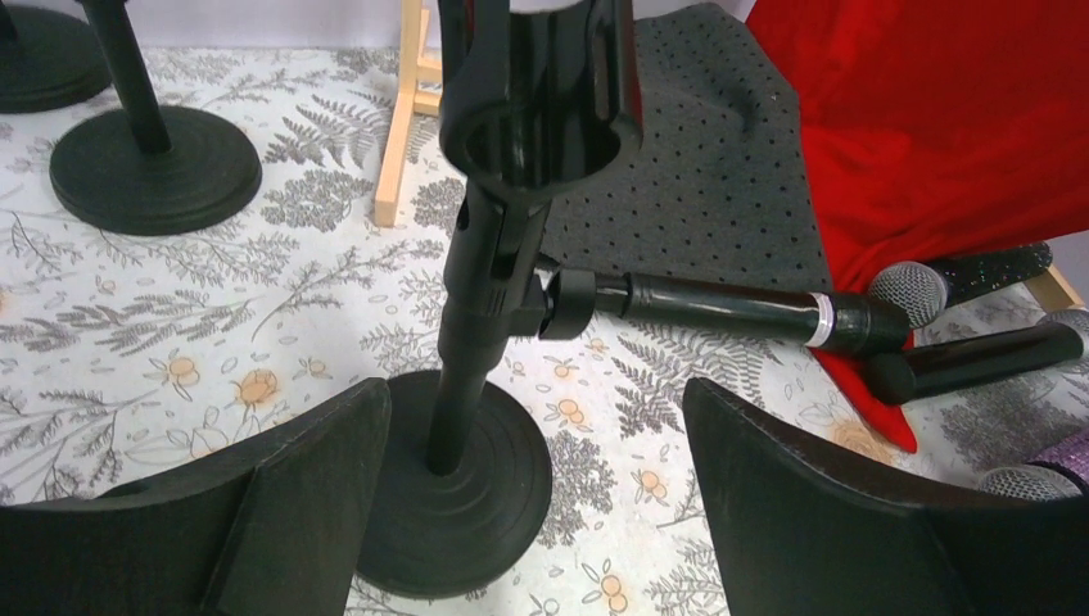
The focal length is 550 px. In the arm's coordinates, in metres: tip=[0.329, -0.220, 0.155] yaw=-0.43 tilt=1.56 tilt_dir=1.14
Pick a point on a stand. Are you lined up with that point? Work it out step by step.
Stand: pixel (165, 185)
Where the gripper would land if lowered vertically: (468, 534)
Gap right in the picture ≈ -0.199 m
Gap up in the picture ≈ 0.182 m
Picture right, in the arm's axes = (cos(yaw), sin(yaw)) = (cos(-0.43), sin(-0.43)) = (0.909, -0.417)
Picture up, in the arm's axes = (-sin(yaw), cos(yaw)) = (0.417, 0.909)
Move = gap right * picture right + gap up * picture up = -0.199 * (0.909, -0.417) + 0.182 * (0.417, 0.909) = (-0.105, 0.248) m
New position = tip + move = (0.329, -0.220) + (-0.105, 0.248) = (0.224, 0.028) m
Length of the move = sqrt((-0.105)^2 + 0.248^2) = 0.269 m
Lined up (within 0.02 m)? 0.269 >= 0.02, so no
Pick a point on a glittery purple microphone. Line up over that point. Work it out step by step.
Glittery purple microphone: pixel (1049, 478)
Where the gripper would land if lowered vertically: (468, 534)
Gap right in the picture ≈ 0.324 m
Gap up in the picture ≈ 0.046 m
Picture right, in the arm's axes = (cos(yaw), sin(yaw)) = (cos(-0.43), sin(-0.43)) = (0.909, -0.417)
Picture up, in the arm's axes = (-sin(yaw), cos(yaw)) = (0.417, 0.909)
Move = gap right * picture right + gap up * picture up = 0.324 * (0.909, -0.417) + 0.046 * (0.417, 0.909) = (0.314, -0.093) m
New position = tip + move = (0.329, -0.220) + (0.314, -0.093) = (0.643, -0.313) m
Length of the move = sqrt(0.314^2 + (-0.093)^2) = 0.327 m
Already lined up (within 0.02 m)? 0.327 >= 0.02, so no
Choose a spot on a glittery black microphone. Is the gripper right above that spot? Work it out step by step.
Glittery black microphone: pixel (935, 285)
Where the gripper would land if lowered vertically: (468, 534)
Gap right in the picture ≈ 0.313 m
Gap up in the picture ≈ 0.186 m
Picture right, in the arm's axes = (cos(yaw), sin(yaw)) = (cos(-0.43), sin(-0.43)) = (0.909, -0.417)
Picture up, in the arm's axes = (-sin(yaw), cos(yaw)) = (0.417, 0.909)
Move = gap right * picture right + gap up * picture up = 0.313 * (0.909, -0.417) + 0.186 * (0.417, 0.909) = (0.362, 0.039) m
New position = tip + move = (0.329, -0.220) + (0.362, 0.039) = (0.691, -0.181) m
Length of the move = sqrt(0.362^2 + 0.039^2) = 0.364 m
Lined up (within 0.02 m)? 0.364 >= 0.02, so no
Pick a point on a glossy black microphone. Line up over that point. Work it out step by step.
Glossy black microphone: pixel (950, 366)
Where the gripper would land if lowered vertically: (468, 534)
Gap right in the picture ≈ 0.306 m
Gap up in the picture ≈ 0.125 m
Picture right, in the arm's axes = (cos(yaw), sin(yaw)) = (cos(-0.43), sin(-0.43)) = (0.909, -0.417)
Picture up, in the arm's axes = (-sin(yaw), cos(yaw)) = (0.417, 0.909)
Move = gap right * picture right + gap up * picture up = 0.306 * (0.909, -0.417) + 0.125 * (0.417, 0.909) = (0.330, -0.014) m
New position = tip + move = (0.329, -0.220) + (0.330, -0.014) = (0.659, -0.234) m
Length of the move = sqrt(0.330^2 + (-0.014)^2) = 0.330 m
Already lined up (within 0.02 m)? 0.330 >= 0.02, so no
